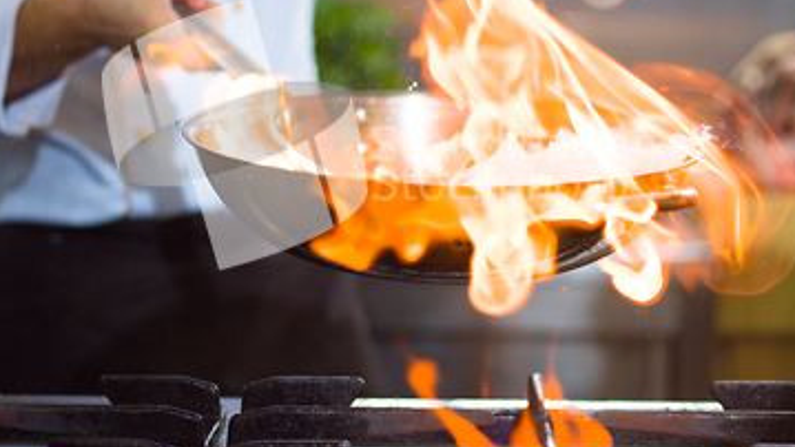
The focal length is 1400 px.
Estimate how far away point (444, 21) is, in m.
1.08
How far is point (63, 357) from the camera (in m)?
1.06
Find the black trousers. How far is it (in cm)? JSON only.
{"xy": [140, 310], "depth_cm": 105.9}
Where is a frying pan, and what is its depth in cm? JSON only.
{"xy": [359, 186], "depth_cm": 82.8}
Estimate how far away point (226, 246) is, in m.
1.06
